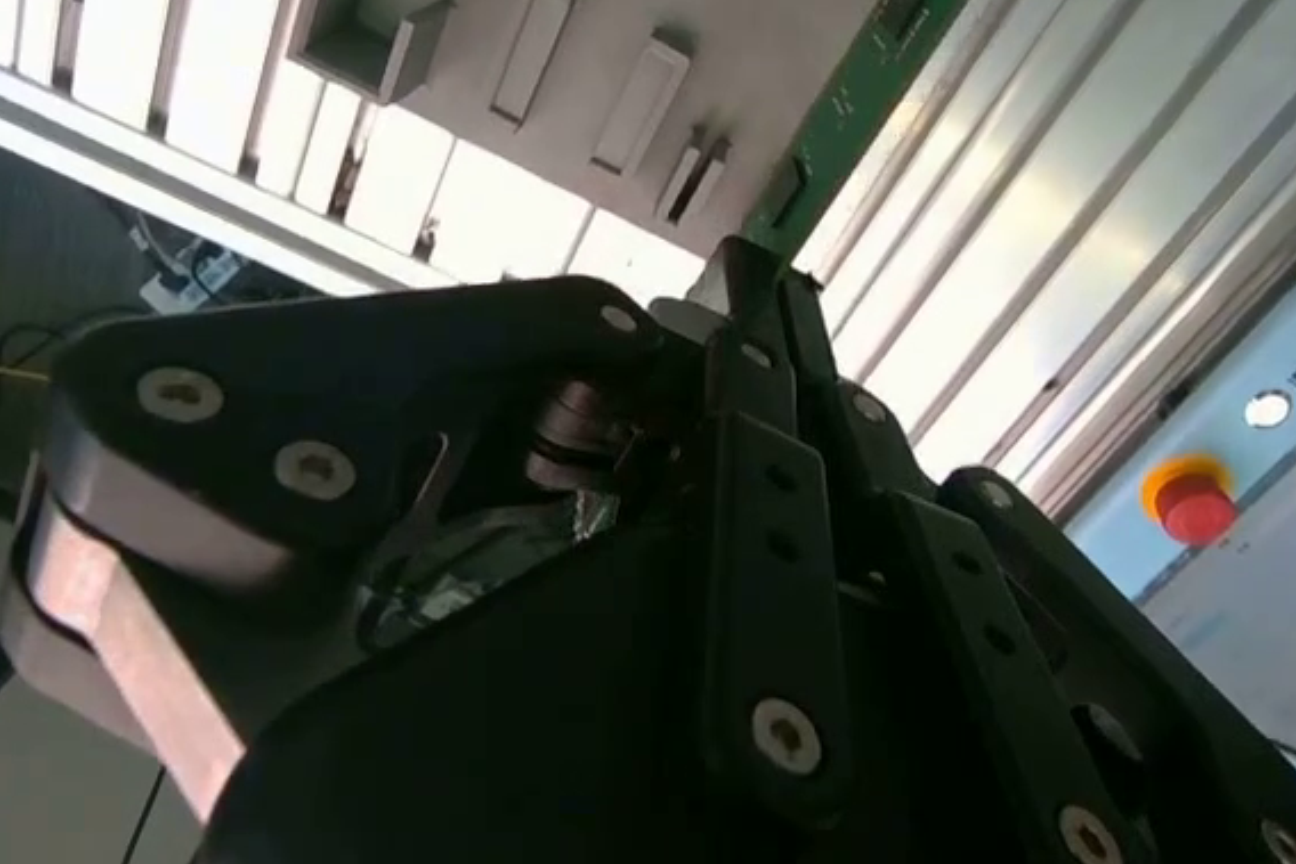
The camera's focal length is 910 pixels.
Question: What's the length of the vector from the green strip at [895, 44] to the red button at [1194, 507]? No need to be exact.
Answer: 293 mm

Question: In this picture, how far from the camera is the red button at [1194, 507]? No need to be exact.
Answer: 372 mm

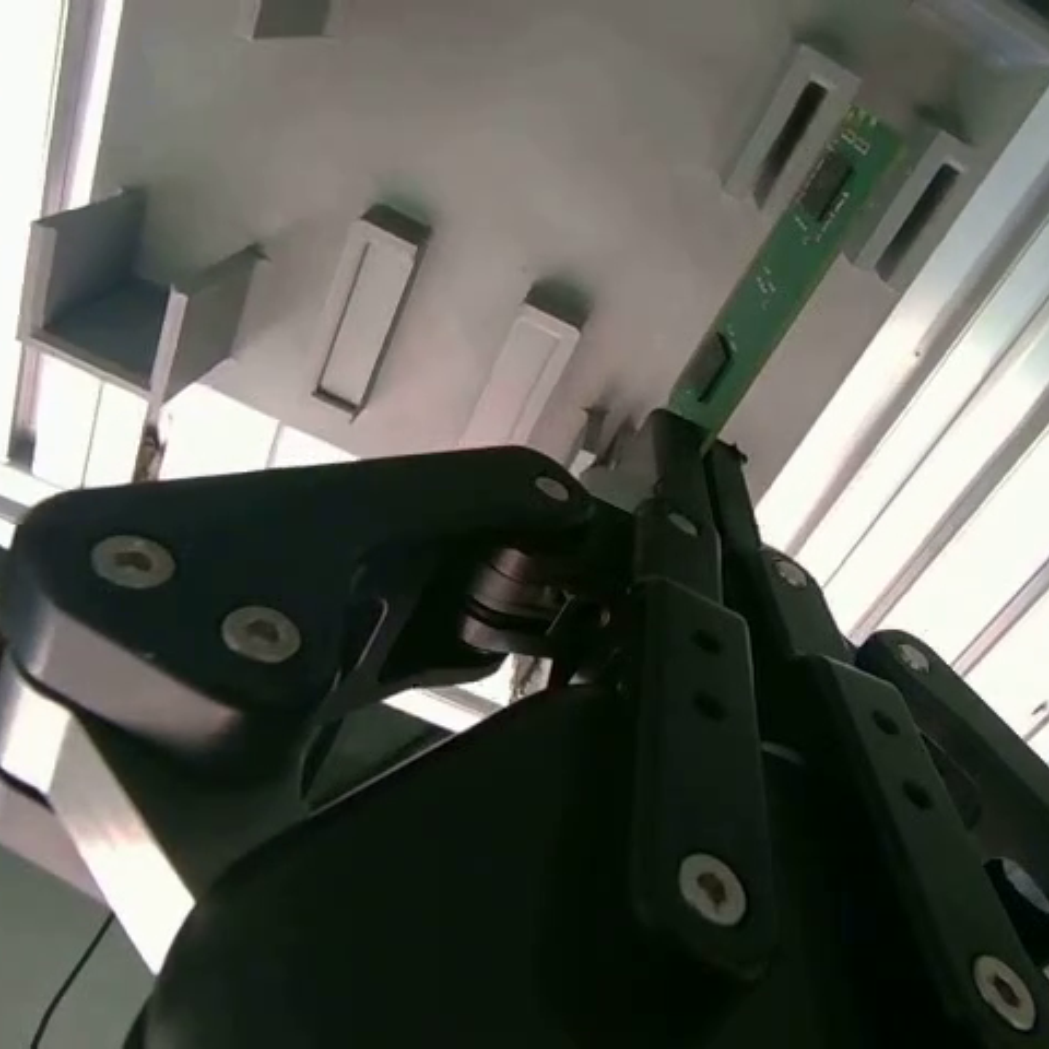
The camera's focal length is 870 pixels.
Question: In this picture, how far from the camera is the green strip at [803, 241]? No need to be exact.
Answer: 164 mm

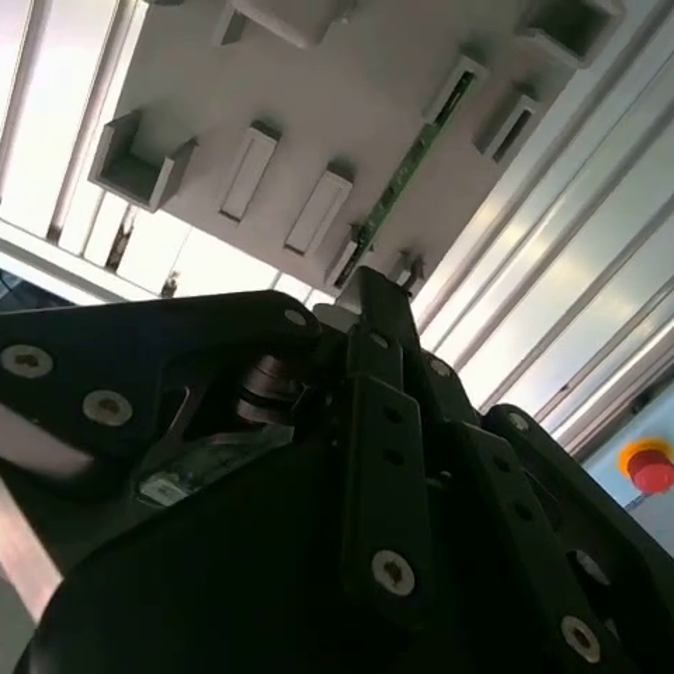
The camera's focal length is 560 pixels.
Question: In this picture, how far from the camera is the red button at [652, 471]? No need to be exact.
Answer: 367 mm

